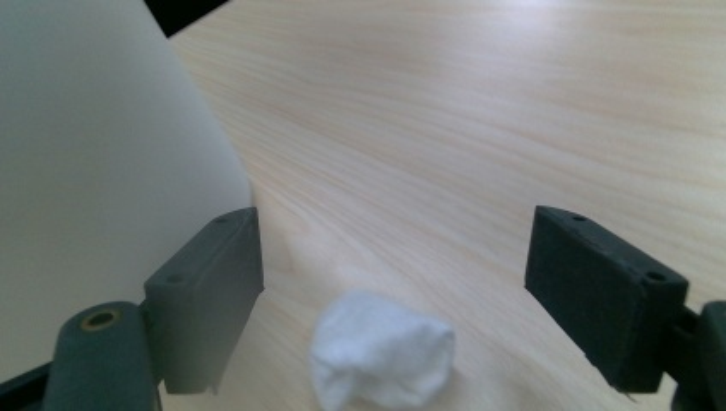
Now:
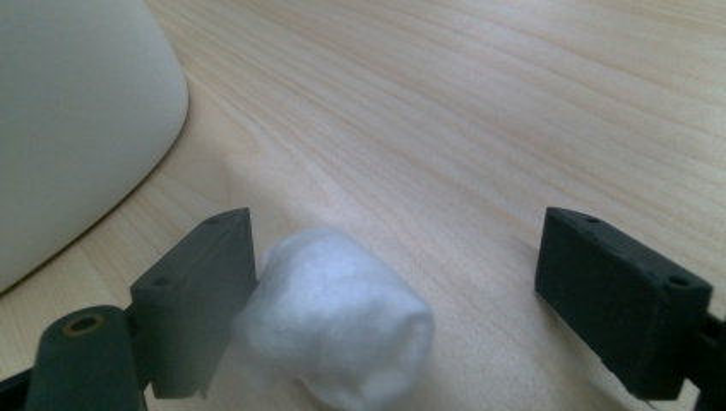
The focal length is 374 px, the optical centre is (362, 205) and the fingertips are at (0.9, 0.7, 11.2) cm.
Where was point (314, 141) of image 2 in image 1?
[350, 220]
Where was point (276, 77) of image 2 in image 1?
[315, 173]
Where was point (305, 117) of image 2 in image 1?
[341, 202]
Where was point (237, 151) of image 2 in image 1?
[293, 232]
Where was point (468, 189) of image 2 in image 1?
[467, 248]
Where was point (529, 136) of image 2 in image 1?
[510, 206]
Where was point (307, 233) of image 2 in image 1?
[355, 291]
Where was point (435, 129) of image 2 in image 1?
[440, 205]
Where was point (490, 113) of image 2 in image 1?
[480, 191]
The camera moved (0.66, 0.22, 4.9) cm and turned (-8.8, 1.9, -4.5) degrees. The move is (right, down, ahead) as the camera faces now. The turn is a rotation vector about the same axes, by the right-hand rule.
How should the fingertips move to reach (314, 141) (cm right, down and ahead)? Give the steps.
Same point in image 1: (350, 220)
Lens distortion: small
Without the rotation = (350, 220) rotated by (8.8, -1.9, 4.5) degrees = (339, 161)
Parallax in x = 339 - 314 = 25 px
Pixels from centre = 339 - 362 = -23 px
Depth = (focal length * move right - pixels from centre * move ahead) / parallax = (374 * 0.66 - (-23) * 4.9) / 25 = (246.84 - (-112.7)) / 25 = 359.54 / 25 = 14.4 cm
Right of the camera = (x - centre x) * depth / focal length = (314 - 362) * 14.4 / 374 = -1.8 cm
Down from the camera = (y - centre y) * depth / focal length = (141 - 205) * 14.4 / 374 = -2.5 cm
From the fingertips = (right, down, depth) - fingertips = (-1.8, -2.5, 14.4) - (0.9, 0.7, 11.2) = (-2.7, -3.2, 3.2) cm
Between the fingers? no
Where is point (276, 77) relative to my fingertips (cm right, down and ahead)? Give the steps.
Same point in image 1: (315, 173)
Lens distortion: small
Without the rotation = (315, 173) rotated by (8.8, -1.9, 4.5) degrees = (306, 109)
Parallax in y = 109 - 77 = 32 px
Pixels from centre = 109 - 205 = -96 px
Depth = (focal length * move down - pixels from centre * move ahead) / parallax = (374 * 0.22 - (-96) * 4.9) / 32 = (82.28 - (-470.4)) / 32 = 552.68 / 32 = 17.3 cm
Right of the camera = (x - centre x) * depth / focal length = (276 - 362) * 17.3 / 374 = -4.0 cm
Down from the camera = (y - centre y) * depth / focal length = (77 - 205) * 17.3 / 374 = -5.9 cm
From the fingertips = (right, down, depth) - fingertips = (-4.0, -5.9, 17.3) - (0.9, 0.7, 11.2) = (-4.9, -6.6, 6.1) cm
Between the fingers? no
